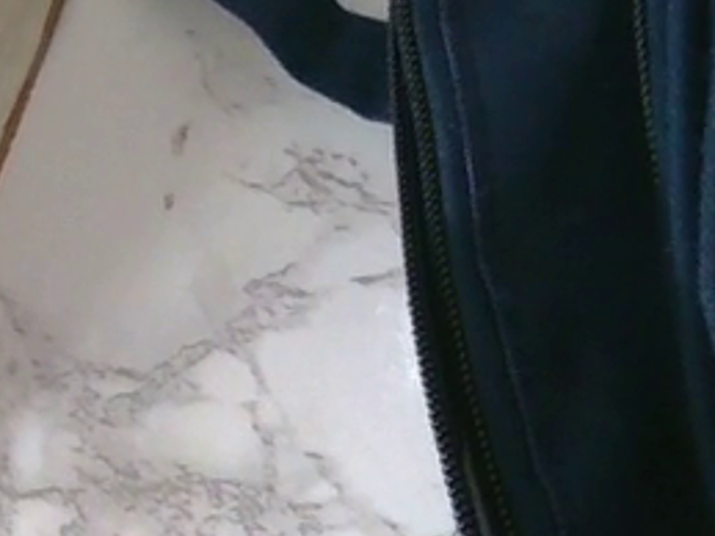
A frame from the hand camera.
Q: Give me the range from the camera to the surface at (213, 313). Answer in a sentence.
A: The camera is separated from the surface at (213, 313) by 24.2 centimetres.
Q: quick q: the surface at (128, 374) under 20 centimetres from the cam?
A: no
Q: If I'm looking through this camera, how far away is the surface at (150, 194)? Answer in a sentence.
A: The surface at (150, 194) lies at roughly 26.0 centimetres from the camera.
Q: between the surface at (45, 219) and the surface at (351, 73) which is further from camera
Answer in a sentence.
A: Of the surface at (45, 219) and the surface at (351, 73), the more remote from the camera is the surface at (45, 219).
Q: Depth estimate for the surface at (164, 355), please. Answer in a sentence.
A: The camera sees the surface at (164, 355) at a depth of 24.6 centimetres.
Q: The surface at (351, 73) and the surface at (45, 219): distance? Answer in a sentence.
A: The estimated distance from the surface at (45, 219) to the surface at (351, 73) is 9.5 centimetres.
